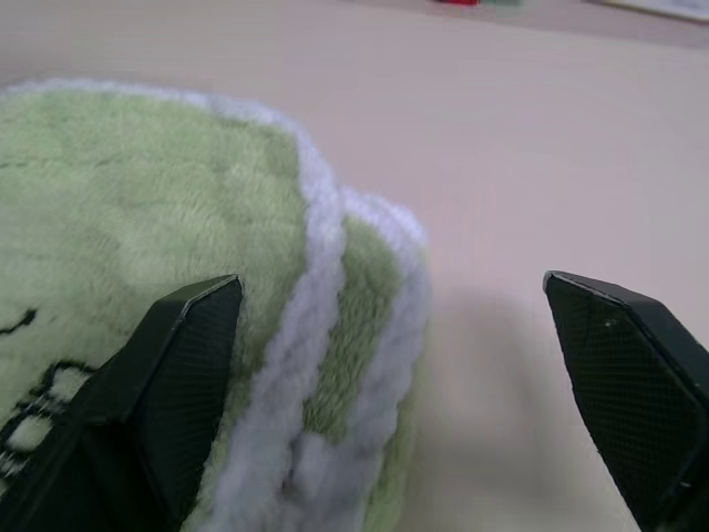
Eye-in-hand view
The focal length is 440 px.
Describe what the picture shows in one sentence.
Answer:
A folded, fuzzy green towel with pale edging lies on a light surface, with two black gripper fingers reaching in from the bottom corners.
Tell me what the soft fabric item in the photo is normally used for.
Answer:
It is normally used for drying or wiping things.
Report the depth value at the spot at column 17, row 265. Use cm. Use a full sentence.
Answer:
From the lens, the spot at column 17, row 265 is about 10.1 centimeters away.
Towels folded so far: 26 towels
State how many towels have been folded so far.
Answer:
So far, 26 towels have been folded.
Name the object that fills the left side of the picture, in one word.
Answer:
Towel
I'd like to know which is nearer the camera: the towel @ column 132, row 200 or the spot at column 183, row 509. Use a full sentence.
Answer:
In the comparison between the towel @ column 132, row 200 and the spot at column 183, row 509, the closer to the camera is the spot at column 183, row 509.
